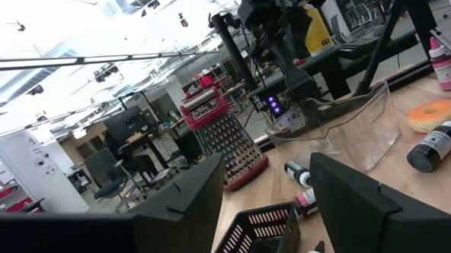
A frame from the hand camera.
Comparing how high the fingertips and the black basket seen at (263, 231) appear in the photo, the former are higher.
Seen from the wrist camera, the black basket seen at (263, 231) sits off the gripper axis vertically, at 255 mm down.
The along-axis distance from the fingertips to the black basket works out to 217 mm.
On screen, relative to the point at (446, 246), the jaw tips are higher.
